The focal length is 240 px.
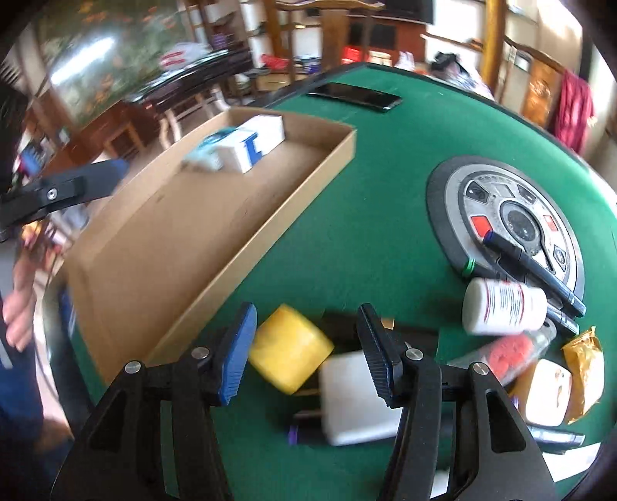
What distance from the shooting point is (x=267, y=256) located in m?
0.180

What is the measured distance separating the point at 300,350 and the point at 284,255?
83mm

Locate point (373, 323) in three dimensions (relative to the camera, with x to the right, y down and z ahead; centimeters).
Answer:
(2.9, 3.0, 9.5)

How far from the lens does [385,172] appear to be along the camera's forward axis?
0.218 meters

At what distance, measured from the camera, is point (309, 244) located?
0.182 m

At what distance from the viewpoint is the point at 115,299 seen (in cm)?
16.8

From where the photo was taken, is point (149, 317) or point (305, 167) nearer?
point (149, 317)

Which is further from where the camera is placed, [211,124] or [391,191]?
[211,124]

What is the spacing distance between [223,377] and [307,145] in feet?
0.806

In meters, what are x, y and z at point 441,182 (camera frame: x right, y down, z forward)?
(0.137, -0.071, 0.203)

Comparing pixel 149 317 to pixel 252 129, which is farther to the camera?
pixel 252 129

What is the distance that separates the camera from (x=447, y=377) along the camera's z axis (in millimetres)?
65

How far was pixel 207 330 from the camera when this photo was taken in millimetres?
151

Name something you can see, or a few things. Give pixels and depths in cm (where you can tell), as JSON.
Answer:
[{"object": "cardboard tray", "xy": [162, 247], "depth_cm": 19.3}, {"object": "round grey dial plate", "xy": [509, 220]}, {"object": "green table", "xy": [366, 216], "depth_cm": 19.0}]

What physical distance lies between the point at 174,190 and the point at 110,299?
0.464 ft

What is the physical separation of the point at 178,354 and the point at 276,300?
0.256 ft

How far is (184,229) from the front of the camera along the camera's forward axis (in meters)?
0.202

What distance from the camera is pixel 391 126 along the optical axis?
0.883 ft
